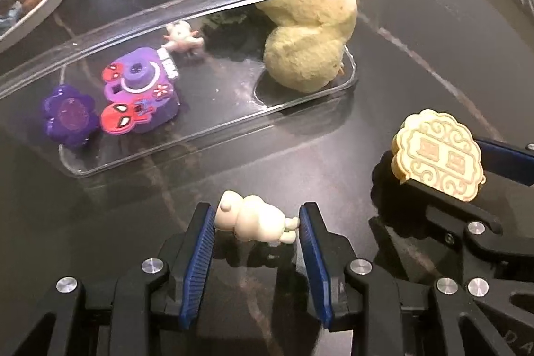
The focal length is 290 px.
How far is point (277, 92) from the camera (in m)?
0.186
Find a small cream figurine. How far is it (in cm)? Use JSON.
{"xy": [253, 220], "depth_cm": 10.9}
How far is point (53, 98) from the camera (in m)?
0.142
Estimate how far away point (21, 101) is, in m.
0.101
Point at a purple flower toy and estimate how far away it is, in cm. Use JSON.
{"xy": [72, 120], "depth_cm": 15.1}
